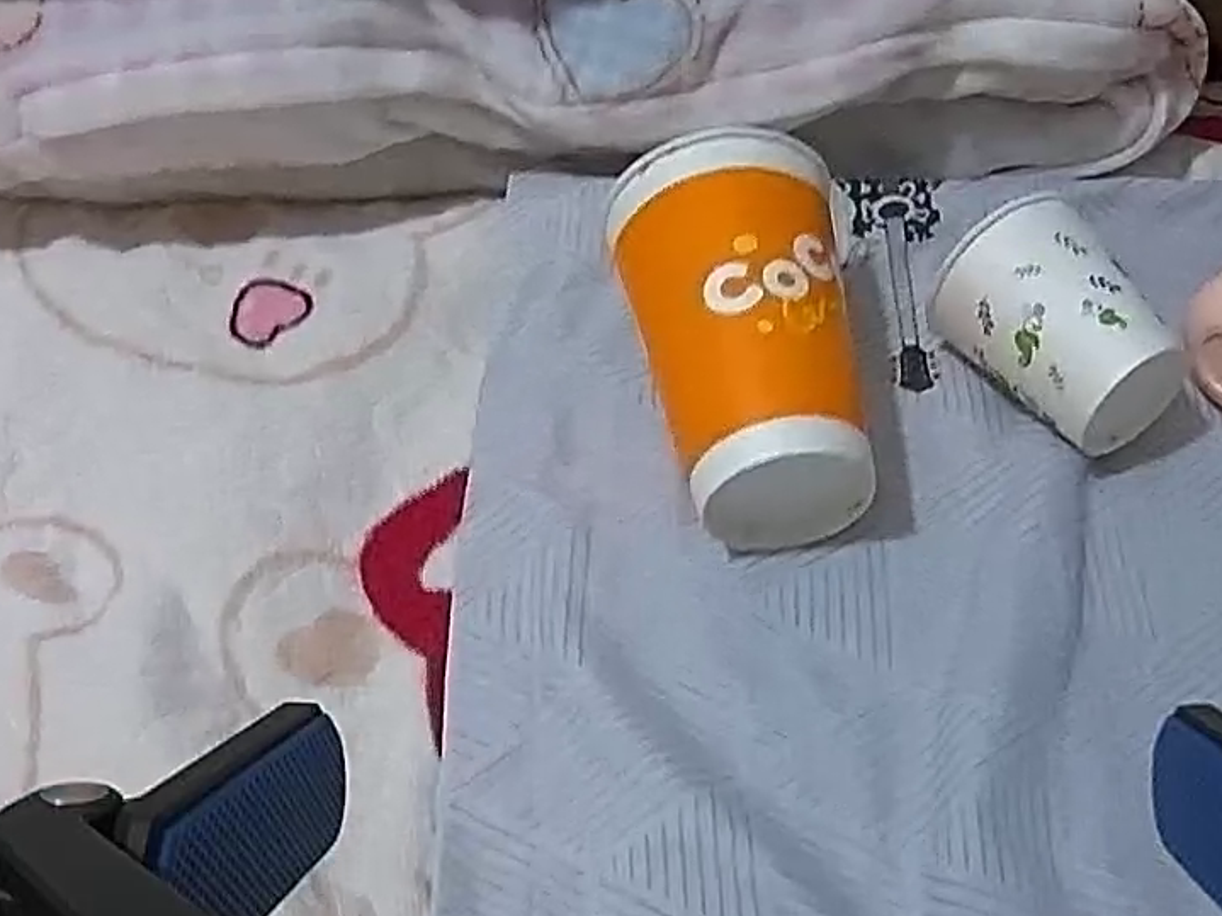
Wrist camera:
1. Knock the small white leaf-print cup near <1035, 303> into the orange Coco cup near <723, 218>: which way does the orange Coco cup near <723, 218> go on camera, left or right?
left
2. Scanning the image from right to left, is the orange Coco cup near <723, 218> passed before the small white leaf-print cup near <1035, 303>?
no
